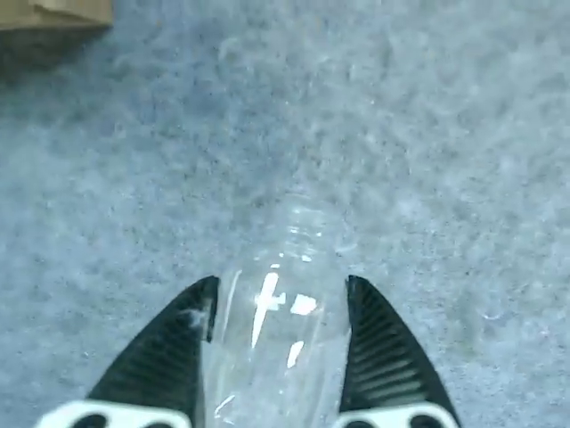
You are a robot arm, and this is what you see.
**Which of the two, point column 279, row 45 or point column 314, row 209, is further from the camera?**
It's point column 314, row 209.

**Where along the depth axis is point column 474, row 39, counting from the camera (cm)?**
It's roughly 13.7 cm from the lens.

**I want to know how far point column 492, row 305 is from point column 279, row 45. Answer in cm.**
Looks like 13.7 cm.

